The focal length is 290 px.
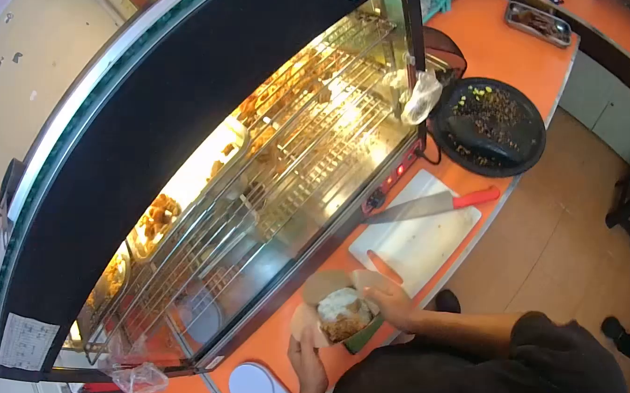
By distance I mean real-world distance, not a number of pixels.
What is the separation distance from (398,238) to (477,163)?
292 mm

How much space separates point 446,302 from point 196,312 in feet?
3.791

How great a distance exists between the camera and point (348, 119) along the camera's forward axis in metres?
0.693

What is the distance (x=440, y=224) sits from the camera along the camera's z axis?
0.667m

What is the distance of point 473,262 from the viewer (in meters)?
1.233

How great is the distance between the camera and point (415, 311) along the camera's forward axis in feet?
1.363

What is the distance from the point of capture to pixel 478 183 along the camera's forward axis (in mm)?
655

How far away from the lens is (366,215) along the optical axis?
701 mm

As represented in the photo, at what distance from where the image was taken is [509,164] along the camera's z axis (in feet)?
2.050

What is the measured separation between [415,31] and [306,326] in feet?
1.824

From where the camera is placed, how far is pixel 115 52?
17.6 cm

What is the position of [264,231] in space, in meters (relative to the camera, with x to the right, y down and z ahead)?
(-0.119, 0.082, 0.667)

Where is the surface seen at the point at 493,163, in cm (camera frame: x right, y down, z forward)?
(46.8, -9.0, 64.3)

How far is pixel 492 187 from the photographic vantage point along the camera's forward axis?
0.642 meters

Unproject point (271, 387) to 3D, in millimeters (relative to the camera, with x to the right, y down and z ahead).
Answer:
(-109, 484, 606)
